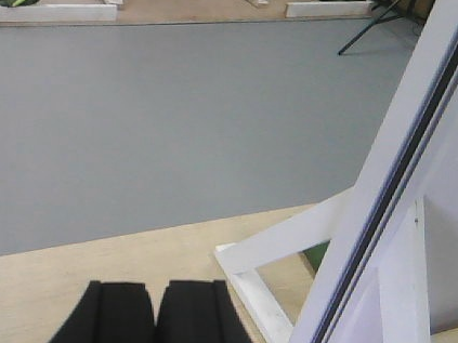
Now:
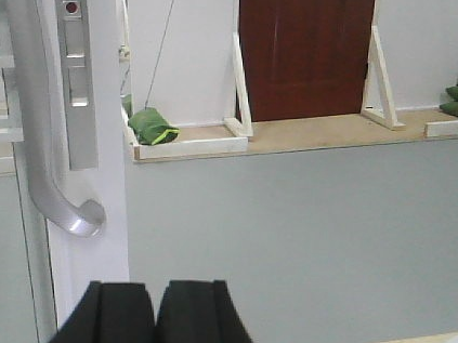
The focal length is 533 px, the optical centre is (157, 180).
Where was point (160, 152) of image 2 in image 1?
[22, 15]
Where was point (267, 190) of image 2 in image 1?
[134, 66]
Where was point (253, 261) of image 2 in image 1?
[116, 141]
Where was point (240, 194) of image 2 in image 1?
[106, 69]
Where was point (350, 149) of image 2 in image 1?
[216, 25]
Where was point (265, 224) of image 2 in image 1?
[129, 103]
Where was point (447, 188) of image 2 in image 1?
[297, 72]
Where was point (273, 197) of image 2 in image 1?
[139, 74]
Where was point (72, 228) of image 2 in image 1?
out of view
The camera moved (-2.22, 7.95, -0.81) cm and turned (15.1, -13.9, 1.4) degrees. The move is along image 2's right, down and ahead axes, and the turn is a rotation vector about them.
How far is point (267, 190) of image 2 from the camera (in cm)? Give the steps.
Match in image 1: (134, 66)
Lens distortion: small
Corrected for the turn = (134, 66) rotated by (-15.1, 13.9, -1.4) degrees = (264, 207)
Parallax in y = 207 − 190 = 17 px
Pixels from centre = 207 − 180 = 27 px
Depth = (focal length × move down − pixels from centre × move ahead) ÷ parallax = (533 × 7.95 − 27 × (-0.81)) ÷ 17 = (4237.35 − (-21.87)) ÷ 17 = 4259.22 ÷ 17 = 250.5 cm
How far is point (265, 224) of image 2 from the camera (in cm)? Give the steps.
Match in image 1: (129, 103)
Lens distortion: small
Corrected for the turn = (129, 103) rotated by (-15.1, 13.9, -1.4) degrees = (260, 244)
Parallax in y = 244 − 224 = 20 px
Pixels from centre = 244 − 180 = 64 px
Depth = (focal length × move down − pixels from centre × move ahead) ÷ parallax = (533 × 7.95 − 64 × (-0.81)) ÷ 20 = (4237.35 − (-51.84)) ÷ 20 = 4289.19 ÷ 20 = 214.5 cm
